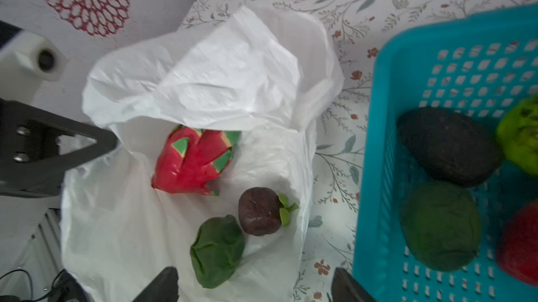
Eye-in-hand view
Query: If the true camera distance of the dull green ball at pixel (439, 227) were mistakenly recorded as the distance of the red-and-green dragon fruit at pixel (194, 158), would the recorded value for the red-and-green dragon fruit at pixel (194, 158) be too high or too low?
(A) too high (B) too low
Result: (B)
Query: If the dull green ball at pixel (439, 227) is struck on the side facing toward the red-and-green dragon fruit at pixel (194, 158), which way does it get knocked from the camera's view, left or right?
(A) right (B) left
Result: (A)
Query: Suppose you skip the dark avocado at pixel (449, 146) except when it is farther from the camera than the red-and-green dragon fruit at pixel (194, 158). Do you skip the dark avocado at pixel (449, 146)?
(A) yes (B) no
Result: (A)
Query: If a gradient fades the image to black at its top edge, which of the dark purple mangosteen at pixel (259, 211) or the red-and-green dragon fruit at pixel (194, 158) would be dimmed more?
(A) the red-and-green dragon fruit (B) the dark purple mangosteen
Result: (A)
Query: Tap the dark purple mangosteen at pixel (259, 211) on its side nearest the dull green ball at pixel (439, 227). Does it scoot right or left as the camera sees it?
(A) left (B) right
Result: (A)
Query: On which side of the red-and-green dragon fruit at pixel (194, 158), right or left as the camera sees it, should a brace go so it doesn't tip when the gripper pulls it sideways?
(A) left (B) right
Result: (B)
